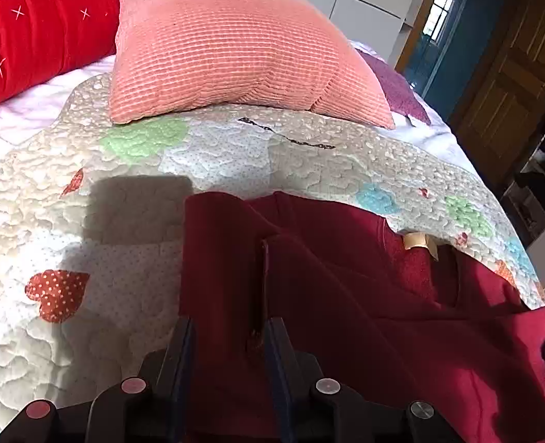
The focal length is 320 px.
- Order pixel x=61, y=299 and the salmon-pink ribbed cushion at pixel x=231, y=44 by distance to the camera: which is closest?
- That would be pixel x=61, y=299.
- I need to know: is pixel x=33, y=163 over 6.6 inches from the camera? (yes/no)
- Yes
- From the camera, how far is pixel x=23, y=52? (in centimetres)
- Its depth is about 26.7 centimetres.
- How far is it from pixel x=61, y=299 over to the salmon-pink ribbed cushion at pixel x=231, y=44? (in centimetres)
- The distance is about 29.7 centimetres.
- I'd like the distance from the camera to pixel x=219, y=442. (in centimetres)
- 12.5 centimetres, roughly.
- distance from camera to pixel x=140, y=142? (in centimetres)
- About 28.8 centimetres.
